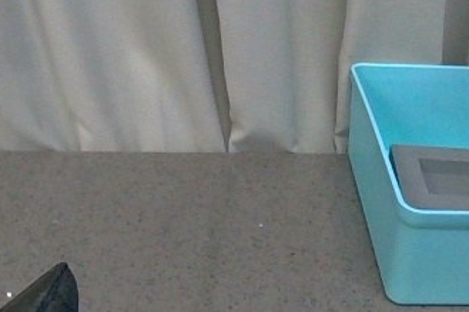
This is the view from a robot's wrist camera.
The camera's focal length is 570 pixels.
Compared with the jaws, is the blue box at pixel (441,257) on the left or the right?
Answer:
Right.
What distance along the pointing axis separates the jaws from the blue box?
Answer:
243 millimetres.
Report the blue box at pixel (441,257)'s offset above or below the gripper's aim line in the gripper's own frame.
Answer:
Down by 189 millimetres.
